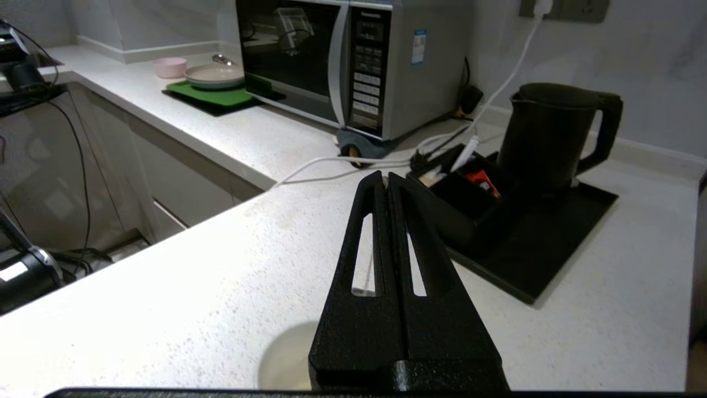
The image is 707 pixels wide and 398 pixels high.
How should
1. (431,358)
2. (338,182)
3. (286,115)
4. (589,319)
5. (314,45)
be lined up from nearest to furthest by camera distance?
(431,358)
(589,319)
(338,182)
(314,45)
(286,115)

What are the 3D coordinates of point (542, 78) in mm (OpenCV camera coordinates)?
(430, -293, 824)

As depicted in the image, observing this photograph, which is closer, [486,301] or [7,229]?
[486,301]

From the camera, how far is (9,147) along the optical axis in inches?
46.48

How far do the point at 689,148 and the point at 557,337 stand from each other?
0.60m

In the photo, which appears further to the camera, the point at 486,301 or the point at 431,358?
the point at 486,301

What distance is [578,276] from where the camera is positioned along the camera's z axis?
485mm

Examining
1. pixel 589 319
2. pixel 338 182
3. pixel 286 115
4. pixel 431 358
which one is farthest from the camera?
pixel 286 115

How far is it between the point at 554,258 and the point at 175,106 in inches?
38.38

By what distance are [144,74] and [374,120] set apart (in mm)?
951

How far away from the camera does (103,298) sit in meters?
0.42

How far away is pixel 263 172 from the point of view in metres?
0.69

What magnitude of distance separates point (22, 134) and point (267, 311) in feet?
4.35

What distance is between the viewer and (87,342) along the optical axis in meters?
0.38

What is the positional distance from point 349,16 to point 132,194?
1222 mm

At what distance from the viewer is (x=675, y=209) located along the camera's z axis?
2.056ft

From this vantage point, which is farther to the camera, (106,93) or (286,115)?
(106,93)

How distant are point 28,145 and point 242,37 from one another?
3.009 ft

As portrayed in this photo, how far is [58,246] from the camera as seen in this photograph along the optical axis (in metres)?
1.43

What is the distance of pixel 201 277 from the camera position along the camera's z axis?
1.510 feet

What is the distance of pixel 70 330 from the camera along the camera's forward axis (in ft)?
1.27

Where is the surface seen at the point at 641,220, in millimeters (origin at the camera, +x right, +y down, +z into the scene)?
(477, 24, 596)

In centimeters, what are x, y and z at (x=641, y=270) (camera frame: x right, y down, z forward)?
(39.9, 8.9, 49.8)
